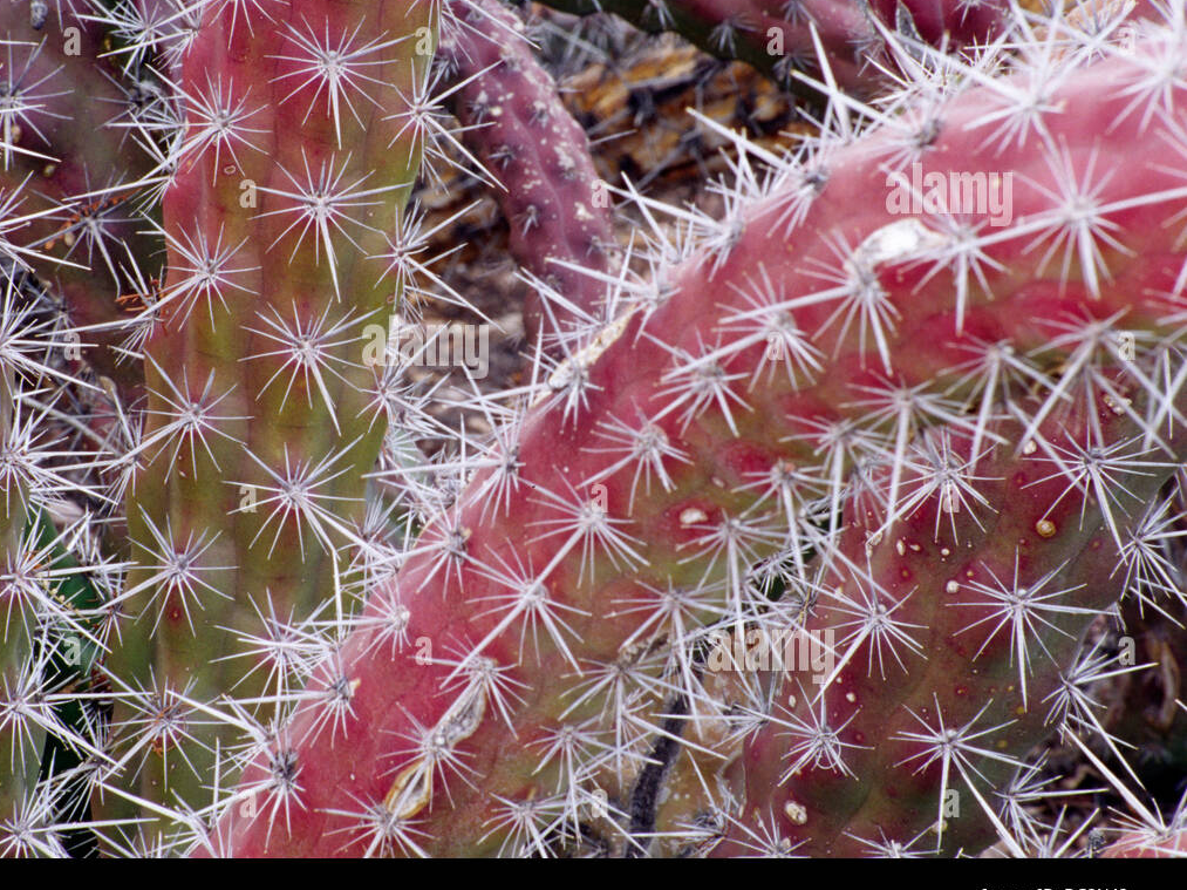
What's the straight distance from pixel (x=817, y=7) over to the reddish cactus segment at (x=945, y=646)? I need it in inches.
11.8 in

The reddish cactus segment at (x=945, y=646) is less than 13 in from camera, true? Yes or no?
no

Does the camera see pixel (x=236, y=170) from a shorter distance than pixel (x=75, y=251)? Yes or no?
yes

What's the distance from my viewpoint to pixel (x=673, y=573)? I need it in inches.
13.7 in

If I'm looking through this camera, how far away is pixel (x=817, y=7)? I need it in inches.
25.8 in

